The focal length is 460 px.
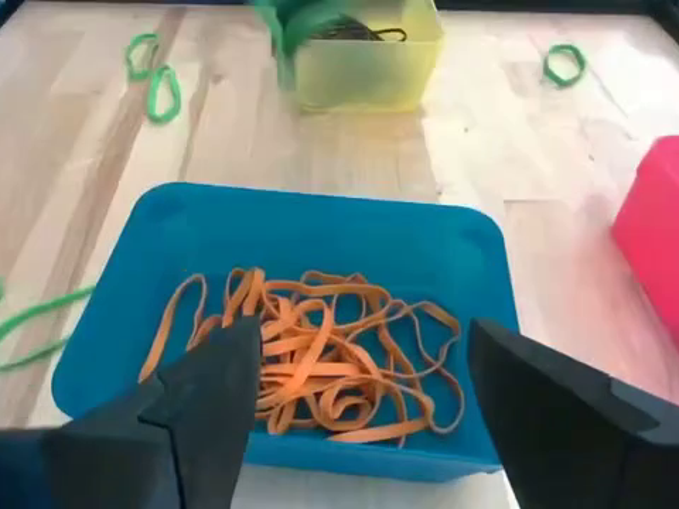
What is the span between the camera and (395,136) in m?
0.38

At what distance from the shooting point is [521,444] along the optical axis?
82mm

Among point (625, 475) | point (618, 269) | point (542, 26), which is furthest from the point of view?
point (542, 26)

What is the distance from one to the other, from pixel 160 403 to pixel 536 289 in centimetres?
27.3

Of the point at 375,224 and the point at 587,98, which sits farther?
the point at 587,98

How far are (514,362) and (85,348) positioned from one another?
0.570ft

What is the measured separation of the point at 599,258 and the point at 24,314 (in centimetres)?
36.2

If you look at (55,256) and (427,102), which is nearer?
(55,256)

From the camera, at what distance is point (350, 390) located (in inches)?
9.21

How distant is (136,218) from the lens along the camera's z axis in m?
0.23

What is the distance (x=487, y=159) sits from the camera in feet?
1.21

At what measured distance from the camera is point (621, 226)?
1.024ft

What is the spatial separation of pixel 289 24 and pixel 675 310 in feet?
1.07

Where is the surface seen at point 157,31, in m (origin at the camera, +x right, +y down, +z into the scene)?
(-0.191, -0.234, 0.475)

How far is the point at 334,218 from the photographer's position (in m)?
0.25

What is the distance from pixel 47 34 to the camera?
46.0 cm

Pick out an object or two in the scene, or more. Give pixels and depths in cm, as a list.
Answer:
- blue basket [323, 225]: 25.3 cm
- yellow basket [362, 77]: 36.7 cm

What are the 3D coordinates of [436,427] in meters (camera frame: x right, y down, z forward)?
(0.047, 0.085, 0.226)
